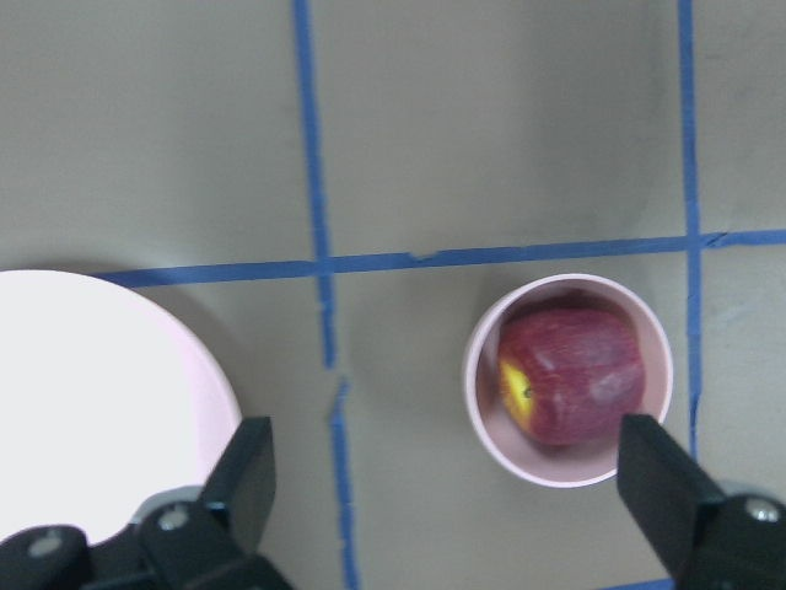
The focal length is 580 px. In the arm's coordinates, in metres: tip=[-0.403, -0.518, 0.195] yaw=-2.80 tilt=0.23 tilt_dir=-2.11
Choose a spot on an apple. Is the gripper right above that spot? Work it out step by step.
Apple: pixel (571, 368)
Going straight down, the gripper lands at: (373, 337)
Error right in the picture ≈ 0.097 m
Error up in the picture ≈ -0.010 m
Picture right, in the arm's axes = (cos(yaw), sin(yaw)) = (cos(-2.80), sin(-2.80)) = (-0.942, -0.335)
Picture up, in the arm's axes = (-sin(yaw), cos(yaw)) = (0.335, -0.942)
Move = error right × picture right + error up × picture up = 0.097 × (-0.942, -0.335) + (-0.010) × (0.335, -0.942) = (-0.095, -0.023) m
Goal = tip + move = (-0.403, -0.518) + (-0.095, -0.023) = (-0.498, -0.541) m
Distance to move = √((-0.095)² + (-0.023)²) = 0.098 m
Lined up (within 0.02 m)? 0.098 ≥ 0.02, so no
